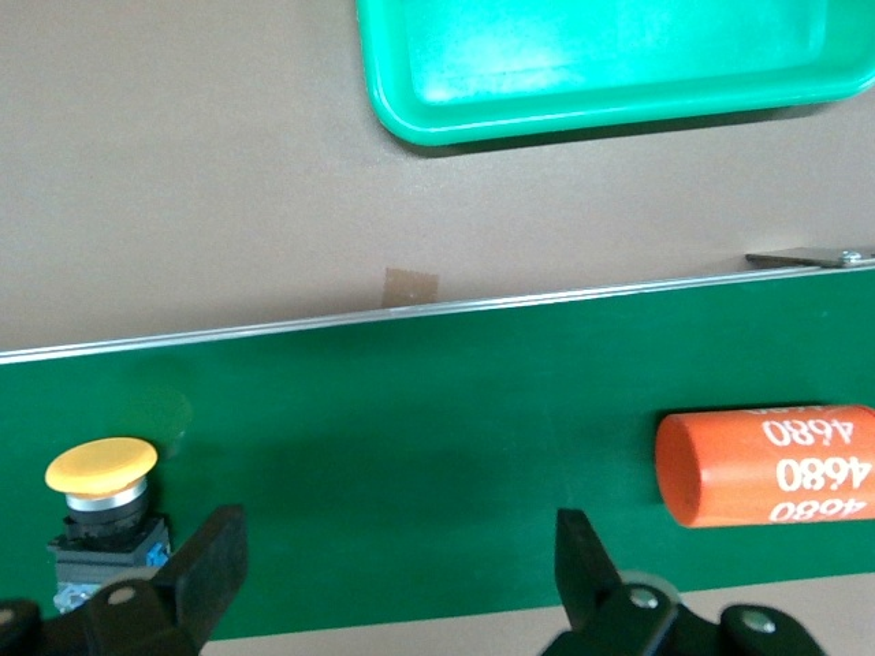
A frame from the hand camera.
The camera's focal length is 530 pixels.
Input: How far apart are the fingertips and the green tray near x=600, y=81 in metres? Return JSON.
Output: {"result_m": 0.234}
